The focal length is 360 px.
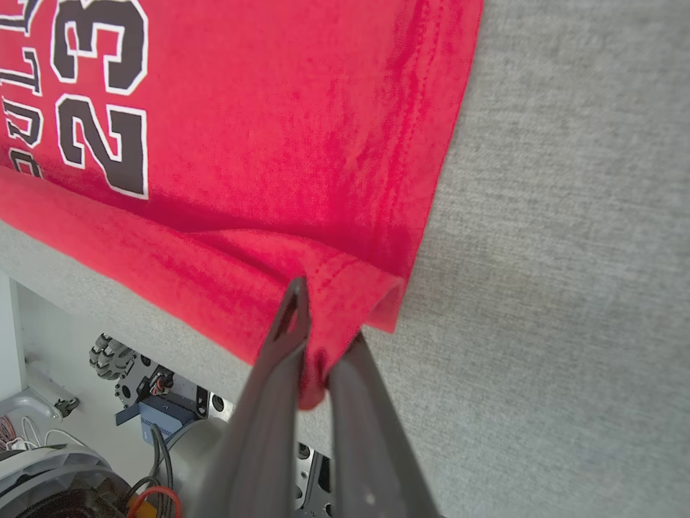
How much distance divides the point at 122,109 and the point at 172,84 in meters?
0.04

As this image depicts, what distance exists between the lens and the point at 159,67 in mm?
148

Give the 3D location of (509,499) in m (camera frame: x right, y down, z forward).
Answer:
(0.063, 0.093, 0.142)

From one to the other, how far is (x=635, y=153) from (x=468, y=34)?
5.6 cm

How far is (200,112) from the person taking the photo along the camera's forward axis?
0.14m

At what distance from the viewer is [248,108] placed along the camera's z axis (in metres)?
0.14

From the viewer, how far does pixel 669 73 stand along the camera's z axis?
0.10 m

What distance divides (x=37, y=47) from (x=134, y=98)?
94 millimetres

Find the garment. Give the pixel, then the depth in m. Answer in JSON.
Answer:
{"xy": [142, 244], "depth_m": 0.152}

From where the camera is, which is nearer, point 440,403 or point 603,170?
point 603,170

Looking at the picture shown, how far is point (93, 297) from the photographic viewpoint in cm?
22.0

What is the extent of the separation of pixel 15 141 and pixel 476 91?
28.4 cm

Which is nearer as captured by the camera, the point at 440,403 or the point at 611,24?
the point at 611,24

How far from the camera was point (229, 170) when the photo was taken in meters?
0.15

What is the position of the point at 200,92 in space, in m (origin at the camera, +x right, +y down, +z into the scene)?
(-0.062, -0.071, 0.143)

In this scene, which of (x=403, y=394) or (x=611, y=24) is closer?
(x=611, y=24)

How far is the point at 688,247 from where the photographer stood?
4.04 inches

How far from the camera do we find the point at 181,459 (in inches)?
15.16
